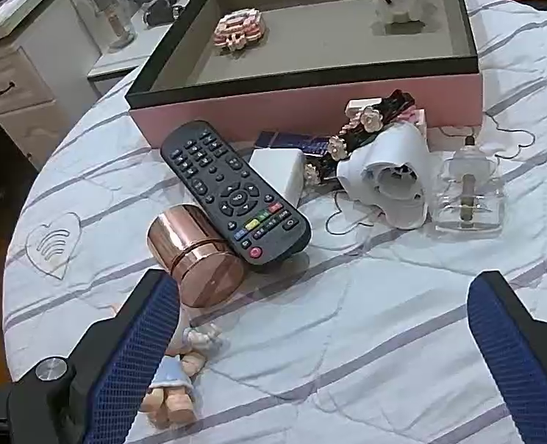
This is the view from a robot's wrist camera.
What is the distance between the camera and the surface at 518,385? Report lengths in centimetres.
8.2 centimeters

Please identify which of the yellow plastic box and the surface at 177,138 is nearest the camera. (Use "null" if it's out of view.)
null

Give the pixel coordinates of the pink box. (Use "null" if it's out of view.)
308,101

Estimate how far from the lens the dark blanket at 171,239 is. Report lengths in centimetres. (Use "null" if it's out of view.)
null

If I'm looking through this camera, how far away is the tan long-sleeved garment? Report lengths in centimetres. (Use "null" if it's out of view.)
null

In the actual world, the surface at 290,253 is how far from the surface at 285,210? Report lengths in centimetres.
2.8 centimeters

Locate a black remote with one point. (Use "null" if it's out of view.)
236,193

